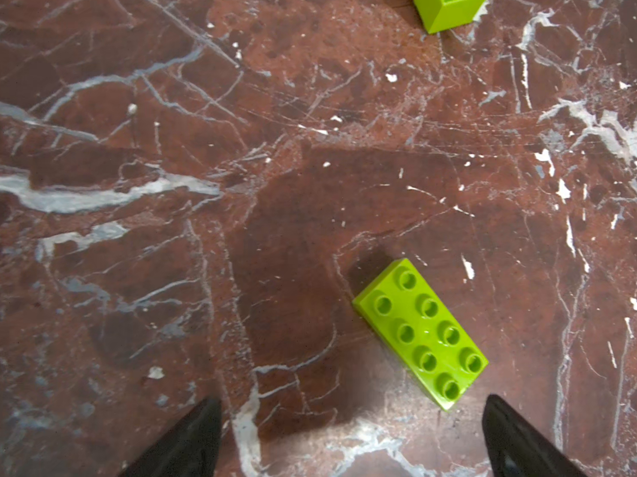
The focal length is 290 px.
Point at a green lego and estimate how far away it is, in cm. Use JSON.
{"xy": [400, 305], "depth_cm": 13.5}
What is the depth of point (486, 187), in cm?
17.4
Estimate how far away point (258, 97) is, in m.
0.155
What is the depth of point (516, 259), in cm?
17.2
